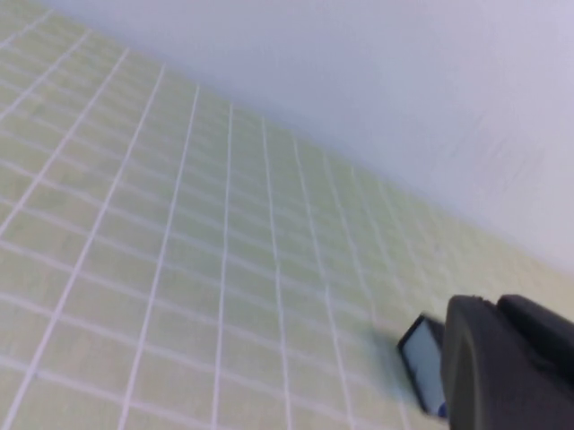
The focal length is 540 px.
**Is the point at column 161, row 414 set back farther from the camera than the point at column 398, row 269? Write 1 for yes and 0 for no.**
0

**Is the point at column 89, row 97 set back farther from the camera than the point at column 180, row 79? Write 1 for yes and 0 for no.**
0

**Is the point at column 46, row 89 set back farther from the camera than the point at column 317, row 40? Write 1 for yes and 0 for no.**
0

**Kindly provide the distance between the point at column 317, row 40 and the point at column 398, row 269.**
13.5 inches

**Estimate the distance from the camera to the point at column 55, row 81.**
22.3 inches

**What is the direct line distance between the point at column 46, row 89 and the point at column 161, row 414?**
14.9 inches

